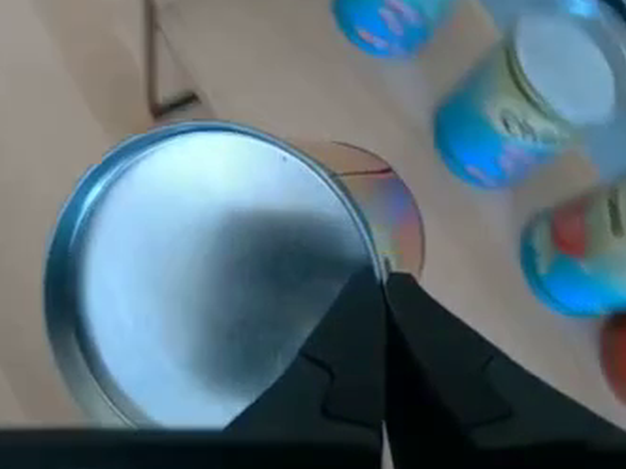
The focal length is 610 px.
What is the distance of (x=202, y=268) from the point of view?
4.89 inches

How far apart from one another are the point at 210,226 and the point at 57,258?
0.033 metres

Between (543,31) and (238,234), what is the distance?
22.7cm

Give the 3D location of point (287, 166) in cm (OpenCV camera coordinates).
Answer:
(-0.5, -1.3, 11.8)

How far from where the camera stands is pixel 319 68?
366 millimetres

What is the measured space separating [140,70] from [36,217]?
14.4 centimetres

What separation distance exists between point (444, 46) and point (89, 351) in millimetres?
325

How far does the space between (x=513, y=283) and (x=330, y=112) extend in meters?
0.146

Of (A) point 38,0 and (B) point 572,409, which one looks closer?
(B) point 572,409

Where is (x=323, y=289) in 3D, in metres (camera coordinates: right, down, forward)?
(0.002, 0.010, 0.118)

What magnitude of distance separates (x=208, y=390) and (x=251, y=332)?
15mm

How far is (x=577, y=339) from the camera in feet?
1.175

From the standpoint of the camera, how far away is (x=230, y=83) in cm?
35.1

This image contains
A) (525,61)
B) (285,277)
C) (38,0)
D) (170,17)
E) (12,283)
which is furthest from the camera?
(38,0)

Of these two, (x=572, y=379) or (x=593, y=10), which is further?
(x=572, y=379)

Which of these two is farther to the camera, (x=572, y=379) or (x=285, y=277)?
(x=572, y=379)

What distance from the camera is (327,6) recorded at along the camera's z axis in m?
0.377

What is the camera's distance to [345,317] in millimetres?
84

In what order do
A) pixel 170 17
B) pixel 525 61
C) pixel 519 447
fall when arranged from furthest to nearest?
pixel 170 17
pixel 525 61
pixel 519 447

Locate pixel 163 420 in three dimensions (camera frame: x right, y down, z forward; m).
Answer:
(-0.030, 0.037, 0.125)

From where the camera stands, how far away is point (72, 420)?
42.6 centimetres

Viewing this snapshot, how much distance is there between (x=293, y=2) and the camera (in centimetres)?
37.2

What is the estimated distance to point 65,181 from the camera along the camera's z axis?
46.3cm
